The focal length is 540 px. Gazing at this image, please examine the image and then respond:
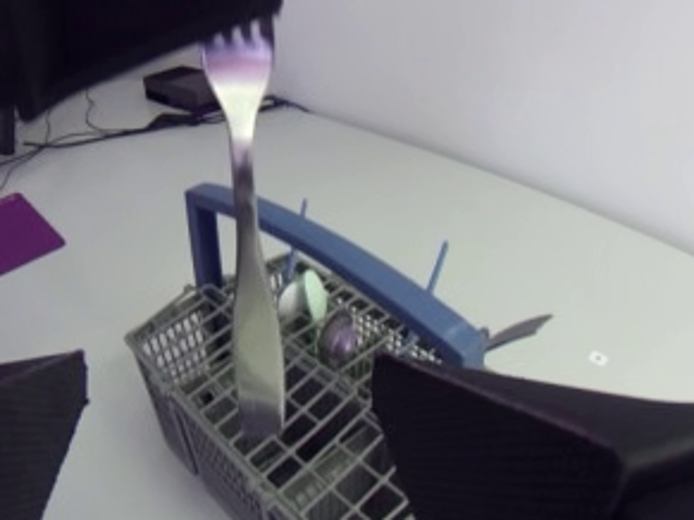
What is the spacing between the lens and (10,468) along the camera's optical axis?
2.56 inches

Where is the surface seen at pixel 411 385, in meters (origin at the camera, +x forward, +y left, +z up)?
(0.095, -0.012, -0.022)

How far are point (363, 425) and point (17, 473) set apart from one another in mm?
226

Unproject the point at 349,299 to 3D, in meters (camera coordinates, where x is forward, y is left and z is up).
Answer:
(0.384, -0.002, -0.028)

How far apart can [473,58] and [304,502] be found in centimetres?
67.6

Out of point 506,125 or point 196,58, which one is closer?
point 506,125

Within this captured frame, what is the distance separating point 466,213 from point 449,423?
64.3 cm

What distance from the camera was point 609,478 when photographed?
0.159 ft

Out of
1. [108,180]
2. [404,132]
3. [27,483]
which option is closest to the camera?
[27,483]

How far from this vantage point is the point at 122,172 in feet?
2.767

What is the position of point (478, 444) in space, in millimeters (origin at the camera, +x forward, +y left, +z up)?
(74, -20, -27)

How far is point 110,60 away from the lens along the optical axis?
0.138 meters

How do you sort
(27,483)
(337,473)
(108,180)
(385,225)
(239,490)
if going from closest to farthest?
(27,483) < (337,473) < (239,490) < (385,225) < (108,180)

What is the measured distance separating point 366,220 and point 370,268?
458 millimetres

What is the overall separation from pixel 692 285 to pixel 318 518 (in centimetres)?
54.0

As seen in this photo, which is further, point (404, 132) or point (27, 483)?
point (404, 132)

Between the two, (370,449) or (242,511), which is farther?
(242,511)

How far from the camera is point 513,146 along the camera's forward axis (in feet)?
2.531

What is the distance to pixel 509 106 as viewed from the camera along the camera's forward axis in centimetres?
74.5

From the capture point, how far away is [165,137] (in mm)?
964

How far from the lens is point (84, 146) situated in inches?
37.63

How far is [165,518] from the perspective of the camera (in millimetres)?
349

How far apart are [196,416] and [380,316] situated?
0.470ft
